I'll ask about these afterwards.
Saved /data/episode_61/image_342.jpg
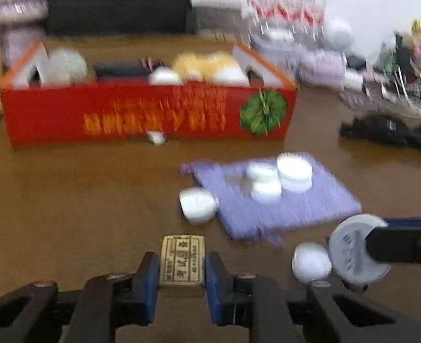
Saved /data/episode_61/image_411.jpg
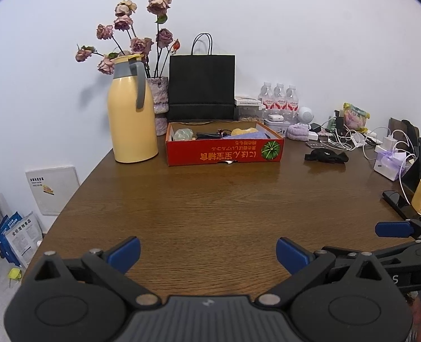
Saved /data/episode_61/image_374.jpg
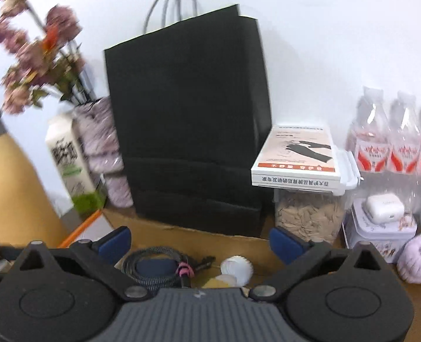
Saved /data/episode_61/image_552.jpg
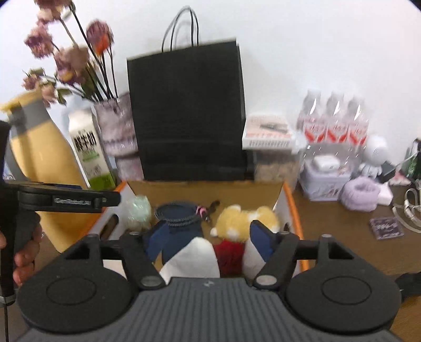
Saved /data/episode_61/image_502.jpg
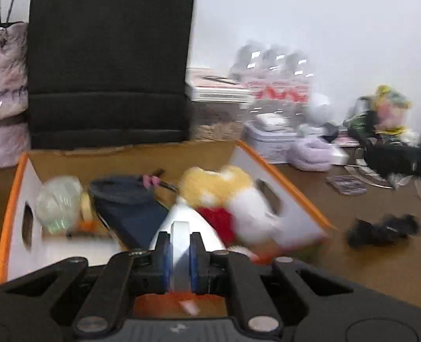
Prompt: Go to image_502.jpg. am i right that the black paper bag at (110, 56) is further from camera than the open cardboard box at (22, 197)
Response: Yep.

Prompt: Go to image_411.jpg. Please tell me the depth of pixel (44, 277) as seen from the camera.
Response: Looks like 6.1 centimetres.

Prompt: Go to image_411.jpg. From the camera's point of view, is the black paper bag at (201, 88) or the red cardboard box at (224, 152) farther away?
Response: The farther one is the black paper bag.

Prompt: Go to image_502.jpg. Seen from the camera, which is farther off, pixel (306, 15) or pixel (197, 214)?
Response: It would be pixel (306, 15).

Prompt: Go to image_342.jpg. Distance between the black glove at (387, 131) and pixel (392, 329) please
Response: About 43.3 centimetres.

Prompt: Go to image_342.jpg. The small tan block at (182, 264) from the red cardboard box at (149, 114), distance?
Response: That's roughly 23.4 centimetres.

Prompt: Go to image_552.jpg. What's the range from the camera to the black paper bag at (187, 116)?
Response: Its depth is about 38.7 centimetres.

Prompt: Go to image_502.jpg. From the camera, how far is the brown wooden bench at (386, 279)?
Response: Maybe 32.9 centimetres.

